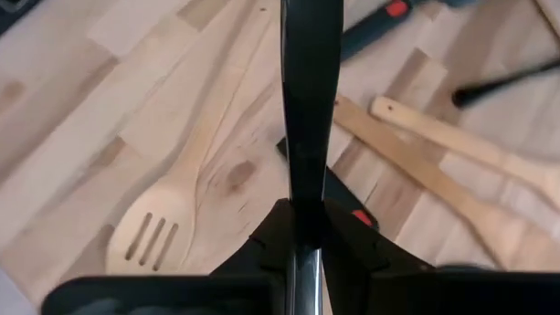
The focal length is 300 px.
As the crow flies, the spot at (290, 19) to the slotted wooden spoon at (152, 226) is 0.237 m.
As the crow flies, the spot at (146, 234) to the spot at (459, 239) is 0.290 m.
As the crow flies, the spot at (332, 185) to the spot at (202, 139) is 0.126 m.
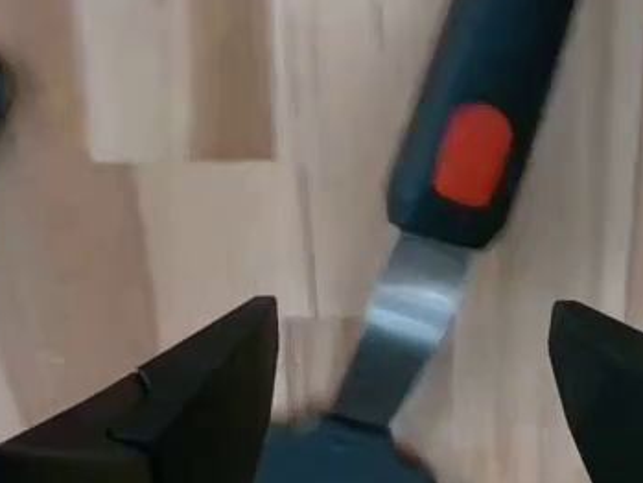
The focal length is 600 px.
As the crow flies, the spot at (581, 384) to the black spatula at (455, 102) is 0.074 m.
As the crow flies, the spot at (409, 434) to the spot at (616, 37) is 0.133 m.
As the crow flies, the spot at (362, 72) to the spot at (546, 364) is 0.104 m.
